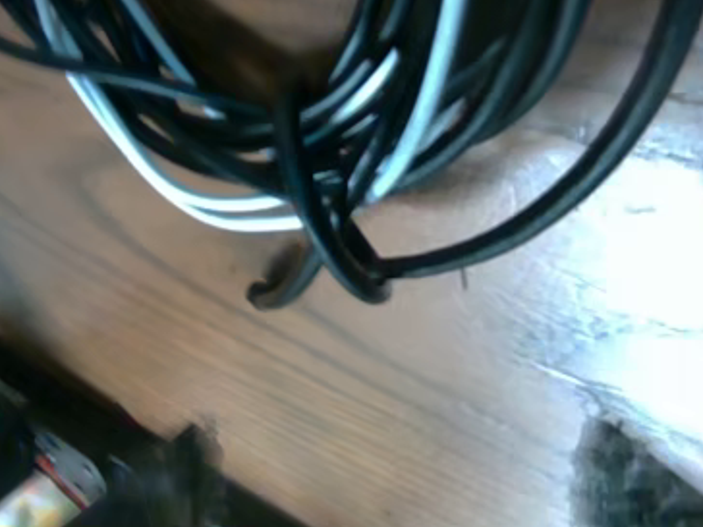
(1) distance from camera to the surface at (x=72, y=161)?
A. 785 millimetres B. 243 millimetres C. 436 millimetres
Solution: B
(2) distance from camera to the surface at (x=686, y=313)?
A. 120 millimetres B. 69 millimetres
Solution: A
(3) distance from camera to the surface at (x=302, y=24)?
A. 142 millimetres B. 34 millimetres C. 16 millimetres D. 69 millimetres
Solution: A
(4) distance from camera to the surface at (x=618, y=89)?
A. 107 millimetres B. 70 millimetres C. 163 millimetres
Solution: A
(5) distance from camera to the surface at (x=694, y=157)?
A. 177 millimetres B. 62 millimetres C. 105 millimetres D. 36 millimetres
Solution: C
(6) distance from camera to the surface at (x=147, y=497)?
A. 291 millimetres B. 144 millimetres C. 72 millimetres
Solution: C
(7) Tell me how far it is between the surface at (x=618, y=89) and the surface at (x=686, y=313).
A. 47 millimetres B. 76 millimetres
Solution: A
